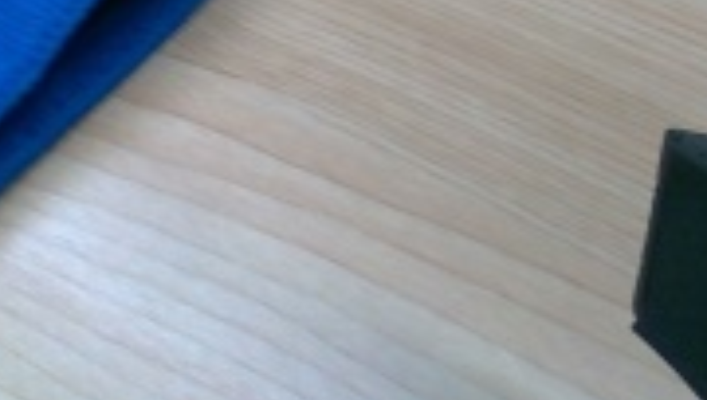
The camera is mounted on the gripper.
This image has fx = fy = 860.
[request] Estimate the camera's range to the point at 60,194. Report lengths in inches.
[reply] It's roughly 6.3 inches from the lens.
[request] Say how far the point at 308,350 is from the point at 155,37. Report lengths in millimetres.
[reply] Best guess: 74 millimetres.
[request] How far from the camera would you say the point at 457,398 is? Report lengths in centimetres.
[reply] The depth is 14.5 centimetres.
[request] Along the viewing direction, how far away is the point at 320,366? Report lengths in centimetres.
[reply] The point at 320,366 sits about 14.6 centimetres away.
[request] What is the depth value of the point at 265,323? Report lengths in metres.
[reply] About 0.149 metres.
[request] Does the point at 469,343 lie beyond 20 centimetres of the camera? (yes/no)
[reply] No.
